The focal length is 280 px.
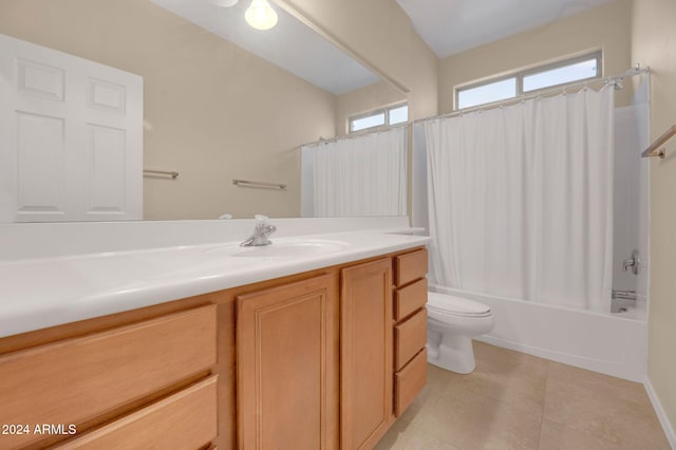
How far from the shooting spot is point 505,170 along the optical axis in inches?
88.0

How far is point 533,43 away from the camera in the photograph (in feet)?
8.53

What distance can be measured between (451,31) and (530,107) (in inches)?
45.1

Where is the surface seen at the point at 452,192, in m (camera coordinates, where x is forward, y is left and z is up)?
(2.46, -1.00, 0.28)

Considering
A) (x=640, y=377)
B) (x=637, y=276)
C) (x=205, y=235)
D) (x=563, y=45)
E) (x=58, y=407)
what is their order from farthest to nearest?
(x=563, y=45)
(x=637, y=276)
(x=640, y=377)
(x=205, y=235)
(x=58, y=407)

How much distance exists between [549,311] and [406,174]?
1.44m

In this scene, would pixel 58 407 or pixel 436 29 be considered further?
pixel 436 29

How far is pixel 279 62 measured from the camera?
4.58 ft

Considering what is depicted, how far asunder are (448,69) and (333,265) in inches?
120

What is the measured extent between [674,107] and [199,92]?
7.04ft

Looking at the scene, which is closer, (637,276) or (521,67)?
(637,276)

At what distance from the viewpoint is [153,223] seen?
0.98 m

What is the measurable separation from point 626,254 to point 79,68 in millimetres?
3316

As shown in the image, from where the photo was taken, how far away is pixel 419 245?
1.35m

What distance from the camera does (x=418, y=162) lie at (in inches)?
106

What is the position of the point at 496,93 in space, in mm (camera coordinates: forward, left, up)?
(2840, -1608, 1330)

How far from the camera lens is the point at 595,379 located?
1.70m

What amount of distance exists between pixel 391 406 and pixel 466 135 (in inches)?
83.5

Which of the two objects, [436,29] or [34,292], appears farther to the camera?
[436,29]

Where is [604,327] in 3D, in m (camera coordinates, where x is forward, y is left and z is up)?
(1.77, -1.68, -0.65)

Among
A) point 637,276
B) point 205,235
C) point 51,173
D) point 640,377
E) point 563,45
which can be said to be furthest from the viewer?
point 563,45

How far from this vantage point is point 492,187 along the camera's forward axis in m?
2.29

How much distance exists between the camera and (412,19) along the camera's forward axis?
2527 millimetres
